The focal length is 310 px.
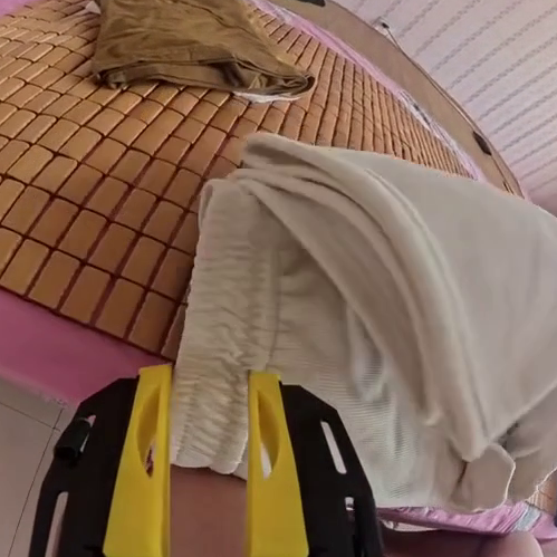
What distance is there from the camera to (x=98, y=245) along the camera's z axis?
201 mm

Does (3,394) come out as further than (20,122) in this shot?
Yes

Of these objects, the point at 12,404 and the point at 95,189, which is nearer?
the point at 95,189

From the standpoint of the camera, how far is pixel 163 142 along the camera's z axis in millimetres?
277

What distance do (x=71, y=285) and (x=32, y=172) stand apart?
10.8 cm

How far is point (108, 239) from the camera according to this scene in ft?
0.679

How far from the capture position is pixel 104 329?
17.8 centimetres

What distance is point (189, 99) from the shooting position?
0.323 metres

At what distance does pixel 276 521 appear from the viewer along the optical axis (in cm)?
5.6

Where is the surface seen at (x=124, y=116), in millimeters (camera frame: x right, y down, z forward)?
(-138, -167, 271)

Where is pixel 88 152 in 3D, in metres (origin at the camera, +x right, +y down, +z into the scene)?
(-0.152, -0.118, 0.232)

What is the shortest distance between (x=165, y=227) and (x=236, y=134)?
0.153 m

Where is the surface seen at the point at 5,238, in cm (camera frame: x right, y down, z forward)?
(-18.3, -4.2, 16.6)

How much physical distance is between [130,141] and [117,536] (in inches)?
11.65

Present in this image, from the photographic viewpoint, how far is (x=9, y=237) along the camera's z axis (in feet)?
0.551

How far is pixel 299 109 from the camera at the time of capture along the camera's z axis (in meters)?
0.436

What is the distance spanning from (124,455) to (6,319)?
165 millimetres

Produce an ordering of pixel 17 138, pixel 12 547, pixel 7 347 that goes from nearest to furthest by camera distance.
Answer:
pixel 7 347, pixel 17 138, pixel 12 547

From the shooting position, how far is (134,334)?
188 millimetres

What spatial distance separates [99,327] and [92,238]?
6.8 centimetres

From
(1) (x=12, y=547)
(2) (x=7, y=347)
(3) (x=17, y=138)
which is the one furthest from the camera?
(1) (x=12, y=547)

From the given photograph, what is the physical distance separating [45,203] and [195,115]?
187 millimetres

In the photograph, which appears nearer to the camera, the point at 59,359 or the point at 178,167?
the point at 59,359
